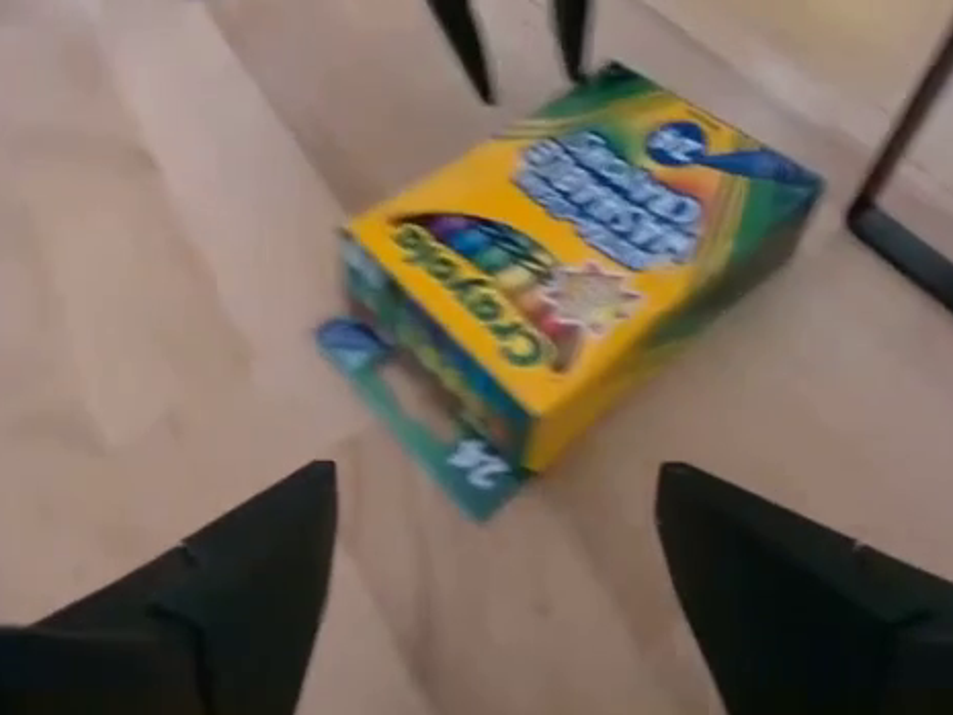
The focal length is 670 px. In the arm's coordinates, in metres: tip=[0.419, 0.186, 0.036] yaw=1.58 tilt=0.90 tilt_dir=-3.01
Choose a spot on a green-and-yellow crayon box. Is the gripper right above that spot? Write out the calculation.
Green-and-yellow crayon box: at (558, 257)
Spot straight below the gripper: (522, 564)
Error right in the image ≈ 0.015 m
Error up in the image ≈ 0.073 m
Image right, in the arm's axes = (cos(yaw), sin(yaw)) = (cos(1.58), sin(1.58)) = (-0.009, 1.000)
Image up, in the arm's axes = (-sin(yaw), cos(yaw)) = (-1.000, -0.009)
Move = error right · image right + error up · image up = 0.015 · (-0.009, 1.000) + 0.073 · (-1.000, -0.009) = (-0.073, 0.014) m
Goal = tip + move = (0.419, 0.186) + (-0.073, 0.014) = (0.346, 0.200) m
Length of the move = √((-0.073)² + 0.014²) = 0.074 m
Lined up (within 0.02 m)? 0.074 ≥ 0.02, so no
